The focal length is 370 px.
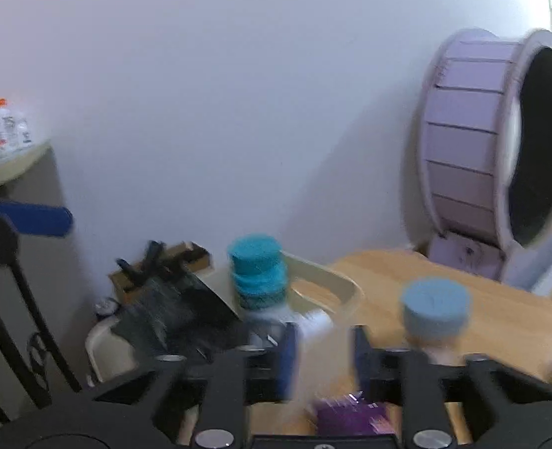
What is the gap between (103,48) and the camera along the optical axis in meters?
0.668

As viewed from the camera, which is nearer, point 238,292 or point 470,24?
point 238,292

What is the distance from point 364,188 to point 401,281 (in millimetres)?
778

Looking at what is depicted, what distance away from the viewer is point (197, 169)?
862 millimetres

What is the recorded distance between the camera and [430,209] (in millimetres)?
1129

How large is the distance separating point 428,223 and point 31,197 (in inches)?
52.18

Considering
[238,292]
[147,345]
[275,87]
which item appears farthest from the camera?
[275,87]

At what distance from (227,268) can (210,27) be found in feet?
2.187

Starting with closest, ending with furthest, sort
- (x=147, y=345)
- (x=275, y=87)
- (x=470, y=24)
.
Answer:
(x=147, y=345)
(x=275, y=87)
(x=470, y=24)

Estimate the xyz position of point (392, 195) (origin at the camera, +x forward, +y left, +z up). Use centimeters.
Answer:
(122.4, -39.6, 10.2)

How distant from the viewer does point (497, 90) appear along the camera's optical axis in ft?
2.666

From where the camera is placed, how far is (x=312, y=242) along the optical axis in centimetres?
109.7

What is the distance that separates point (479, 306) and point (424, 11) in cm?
115.2

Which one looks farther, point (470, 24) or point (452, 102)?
point (470, 24)

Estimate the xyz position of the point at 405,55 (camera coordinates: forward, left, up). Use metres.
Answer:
(1.079, -0.407, 0.564)

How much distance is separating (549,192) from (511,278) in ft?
1.763

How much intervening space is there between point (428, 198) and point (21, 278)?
112.2 cm

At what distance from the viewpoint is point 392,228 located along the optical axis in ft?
4.149

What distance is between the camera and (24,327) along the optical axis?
71.4cm

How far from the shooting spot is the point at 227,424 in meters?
0.062

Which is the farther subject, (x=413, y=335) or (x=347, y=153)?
(x=347, y=153)

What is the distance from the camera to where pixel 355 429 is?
21.5 centimetres

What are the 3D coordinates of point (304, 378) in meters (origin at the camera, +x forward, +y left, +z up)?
(0.237, -0.017, -0.104)
